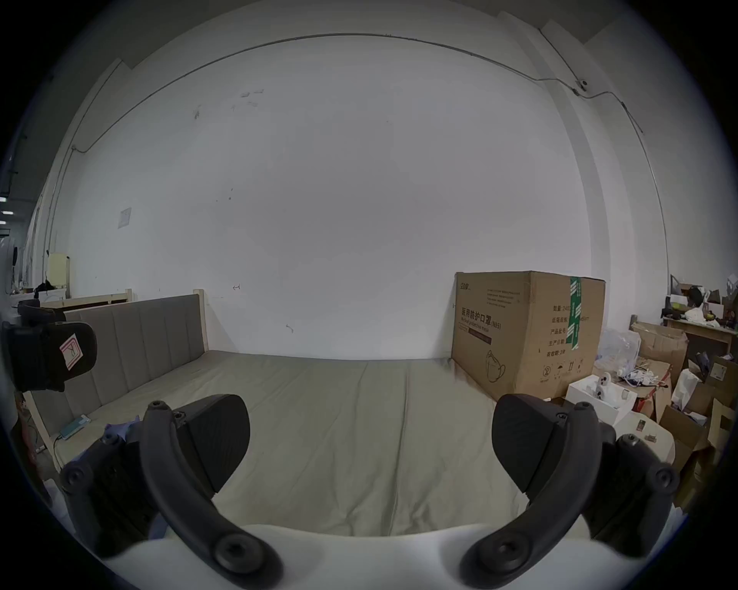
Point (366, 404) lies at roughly 0.71 metres from the camera.
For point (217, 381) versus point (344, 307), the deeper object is point (344, 307).
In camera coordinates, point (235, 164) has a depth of 1.06 metres.
